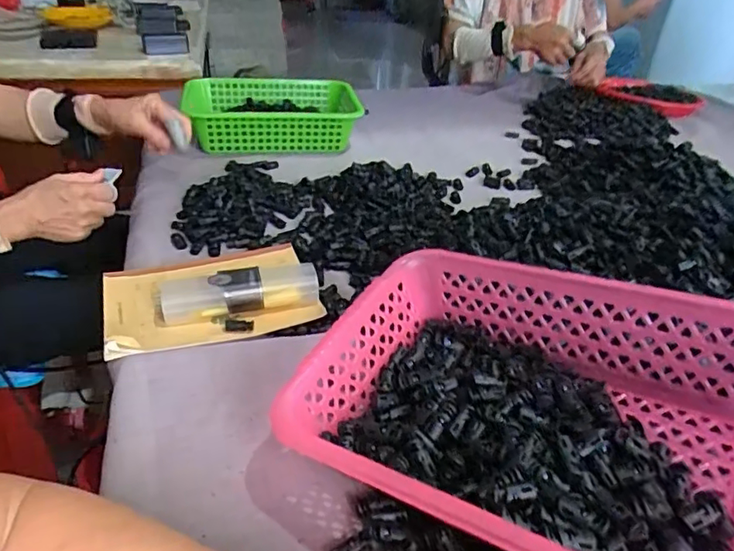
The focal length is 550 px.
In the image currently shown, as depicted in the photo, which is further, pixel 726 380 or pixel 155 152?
pixel 155 152

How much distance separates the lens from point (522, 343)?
46.4 cm

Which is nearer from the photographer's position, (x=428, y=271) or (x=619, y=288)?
(x=619, y=288)

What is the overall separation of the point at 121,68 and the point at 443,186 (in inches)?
46.95

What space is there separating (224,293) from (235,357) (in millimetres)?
74

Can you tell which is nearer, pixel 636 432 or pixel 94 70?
pixel 636 432

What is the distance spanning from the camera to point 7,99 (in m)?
0.83

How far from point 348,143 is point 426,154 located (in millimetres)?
170

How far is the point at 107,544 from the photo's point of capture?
11.03 inches

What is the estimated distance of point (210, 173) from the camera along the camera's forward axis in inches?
34.28

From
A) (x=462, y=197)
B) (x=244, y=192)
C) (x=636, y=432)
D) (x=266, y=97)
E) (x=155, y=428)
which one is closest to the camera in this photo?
(x=636, y=432)

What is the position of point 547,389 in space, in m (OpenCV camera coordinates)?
(0.131, 0.083, 0.401)

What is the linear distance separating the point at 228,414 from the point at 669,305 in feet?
1.12

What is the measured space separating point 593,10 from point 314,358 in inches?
55.19

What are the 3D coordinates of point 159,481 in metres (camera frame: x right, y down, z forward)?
(-0.147, 0.146, 0.392)

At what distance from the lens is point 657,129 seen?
1.16 metres

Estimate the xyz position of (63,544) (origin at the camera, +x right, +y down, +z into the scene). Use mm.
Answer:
(-152, 135, 277)

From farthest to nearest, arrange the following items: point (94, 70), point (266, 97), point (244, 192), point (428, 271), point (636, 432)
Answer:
point (94, 70)
point (266, 97)
point (244, 192)
point (428, 271)
point (636, 432)

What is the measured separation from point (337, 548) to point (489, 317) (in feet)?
0.72

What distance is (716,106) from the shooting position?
52.39 inches

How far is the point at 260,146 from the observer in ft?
3.09

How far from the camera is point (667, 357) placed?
0.40 meters

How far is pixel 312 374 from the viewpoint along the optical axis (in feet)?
1.32
